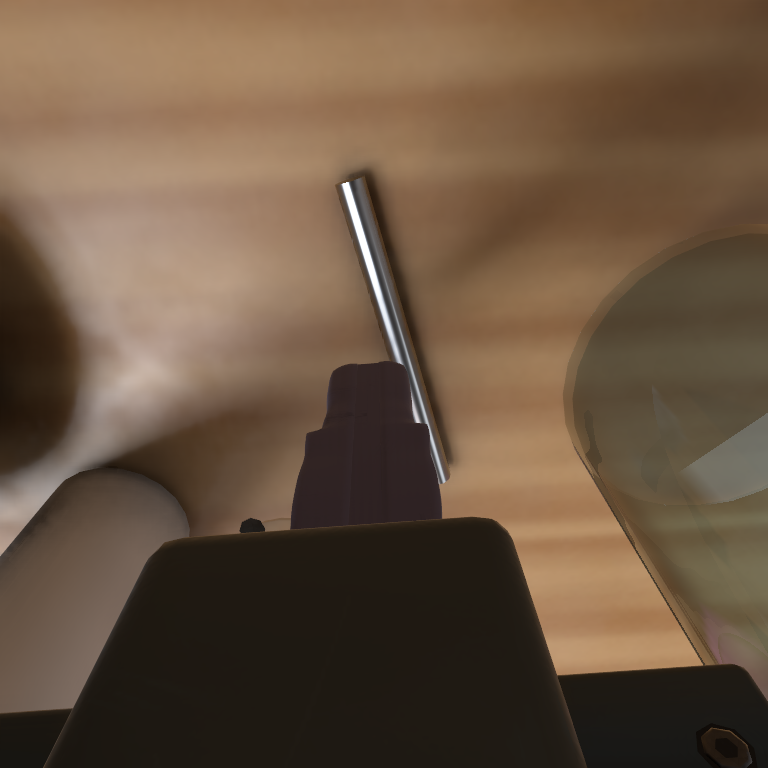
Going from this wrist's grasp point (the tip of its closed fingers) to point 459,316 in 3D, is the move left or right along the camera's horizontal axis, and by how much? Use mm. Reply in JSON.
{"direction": "right", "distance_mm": 32}

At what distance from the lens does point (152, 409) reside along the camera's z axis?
0.228 meters

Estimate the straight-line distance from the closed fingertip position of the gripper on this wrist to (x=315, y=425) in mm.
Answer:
70

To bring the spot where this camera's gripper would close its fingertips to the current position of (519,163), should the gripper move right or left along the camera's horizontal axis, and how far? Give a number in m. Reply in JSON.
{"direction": "right", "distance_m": 0.048}

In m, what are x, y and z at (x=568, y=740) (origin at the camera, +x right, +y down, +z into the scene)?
(0.010, 0.020, 0.033)

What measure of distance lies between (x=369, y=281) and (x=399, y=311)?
15 millimetres

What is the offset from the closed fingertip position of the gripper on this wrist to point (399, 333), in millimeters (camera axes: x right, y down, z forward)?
(9, -19, 38)

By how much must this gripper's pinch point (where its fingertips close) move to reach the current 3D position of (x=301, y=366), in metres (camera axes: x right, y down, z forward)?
(-0.028, -0.008, 0.053)

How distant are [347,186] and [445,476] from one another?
0.383 ft

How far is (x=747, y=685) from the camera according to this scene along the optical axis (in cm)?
5.7

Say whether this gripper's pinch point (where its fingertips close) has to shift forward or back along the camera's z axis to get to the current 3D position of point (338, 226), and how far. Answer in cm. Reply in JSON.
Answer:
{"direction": "forward", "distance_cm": 3.1}

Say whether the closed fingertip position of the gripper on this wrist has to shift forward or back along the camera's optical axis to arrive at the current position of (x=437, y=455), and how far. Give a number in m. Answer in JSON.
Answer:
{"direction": "forward", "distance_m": 0.060}

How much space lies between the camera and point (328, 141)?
0.617 feet

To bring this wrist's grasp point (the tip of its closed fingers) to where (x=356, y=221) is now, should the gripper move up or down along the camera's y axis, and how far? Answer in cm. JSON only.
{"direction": "up", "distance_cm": 5.4}

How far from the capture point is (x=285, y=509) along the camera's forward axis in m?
0.250

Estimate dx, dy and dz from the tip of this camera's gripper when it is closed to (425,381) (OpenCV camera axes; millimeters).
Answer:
(20, -2, 57)

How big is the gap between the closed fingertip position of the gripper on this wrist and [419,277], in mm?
58

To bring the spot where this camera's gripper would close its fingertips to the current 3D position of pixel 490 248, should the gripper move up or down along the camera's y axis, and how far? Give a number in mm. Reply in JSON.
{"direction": "up", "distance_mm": 49}

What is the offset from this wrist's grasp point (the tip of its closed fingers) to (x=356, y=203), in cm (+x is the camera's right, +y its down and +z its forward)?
(-0.5, -5.9, 1.8)
